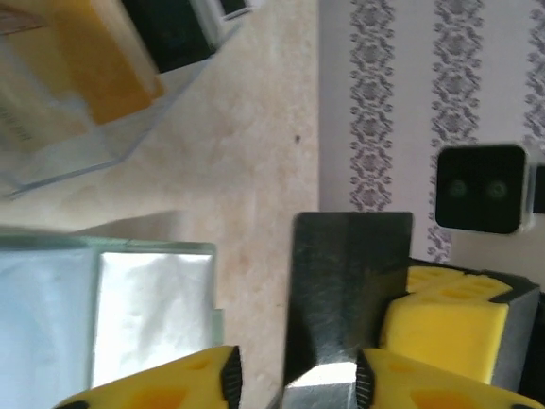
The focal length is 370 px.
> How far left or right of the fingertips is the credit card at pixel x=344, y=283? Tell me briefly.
Around 0.012 m to the right.
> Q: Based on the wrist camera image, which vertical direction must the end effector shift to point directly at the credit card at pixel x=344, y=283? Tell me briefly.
Up, in its own frame.
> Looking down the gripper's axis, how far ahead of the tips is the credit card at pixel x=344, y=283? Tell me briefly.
0.016 m ahead.
